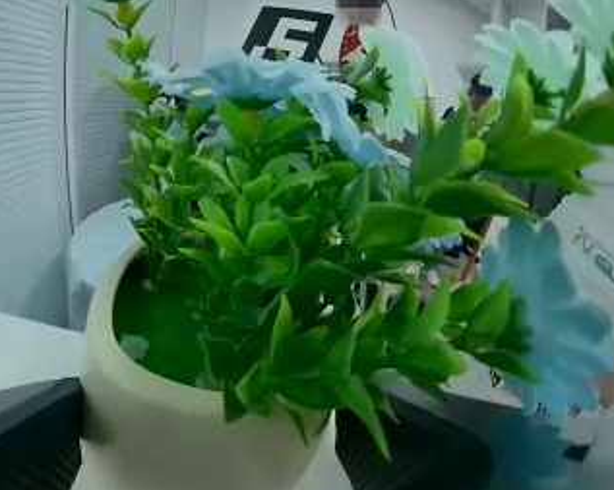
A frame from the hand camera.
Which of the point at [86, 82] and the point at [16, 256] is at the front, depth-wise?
the point at [16, 256]
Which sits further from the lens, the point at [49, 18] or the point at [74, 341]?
the point at [49, 18]
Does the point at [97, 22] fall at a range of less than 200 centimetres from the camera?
yes
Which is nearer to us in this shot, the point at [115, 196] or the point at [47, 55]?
the point at [47, 55]
